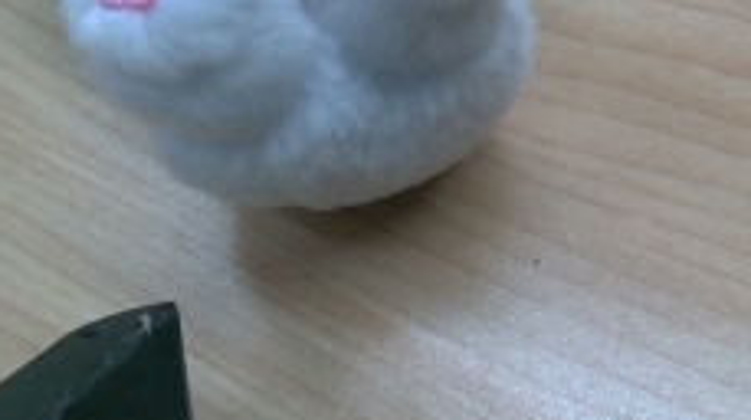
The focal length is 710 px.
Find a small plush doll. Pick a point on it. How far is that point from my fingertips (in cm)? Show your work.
Where the fingertips would meet: at (530, 339), depth ≈ 11.2 cm
Small plush doll: at (300, 24), depth ≈ 7.6 cm
Ahead = object depth - fingertip depth = 7.6 - 11.2 = -3.6 cm
Right of the fingertips ≈ -2.8 cm
Down from the fingertips ≈ -3.7 cm
Straight-line distance = sqrt(ahead^2 + right^2 + down^2) = sqrt((-3.6)^2 + (-2.8)^2 + (-3.7)^2) = 5.9 cm
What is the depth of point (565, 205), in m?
0.12
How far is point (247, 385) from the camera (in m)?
0.10
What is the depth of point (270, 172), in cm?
8.5
